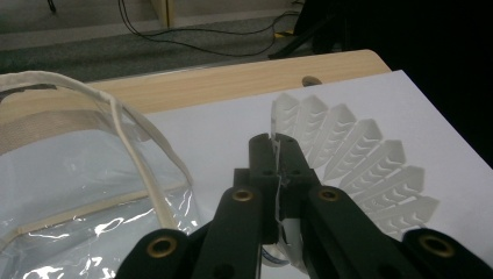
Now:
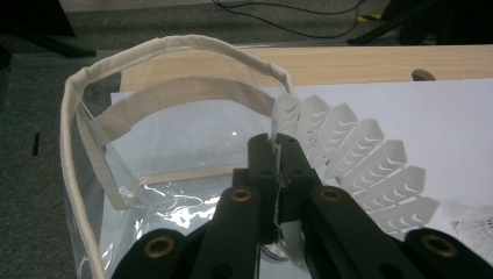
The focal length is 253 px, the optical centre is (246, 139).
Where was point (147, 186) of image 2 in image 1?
[30, 233]
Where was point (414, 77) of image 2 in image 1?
[305, 83]
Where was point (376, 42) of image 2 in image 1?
[293, 54]
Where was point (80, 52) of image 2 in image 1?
out of view
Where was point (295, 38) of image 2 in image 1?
[220, 59]
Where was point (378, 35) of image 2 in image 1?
[294, 48]
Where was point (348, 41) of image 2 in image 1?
[268, 56]
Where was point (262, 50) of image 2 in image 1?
[159, 76]
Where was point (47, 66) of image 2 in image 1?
out of view
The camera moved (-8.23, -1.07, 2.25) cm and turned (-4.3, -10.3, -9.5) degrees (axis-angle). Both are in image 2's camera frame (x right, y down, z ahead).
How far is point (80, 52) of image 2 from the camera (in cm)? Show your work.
Match in image 1: out of view, so can't triangulate
Depth by eye ≈ 114.2 cm
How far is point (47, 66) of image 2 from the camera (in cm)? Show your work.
Match in image 1: out of view, so can't triangulate
Depth by eye ≈ 115.0 cm
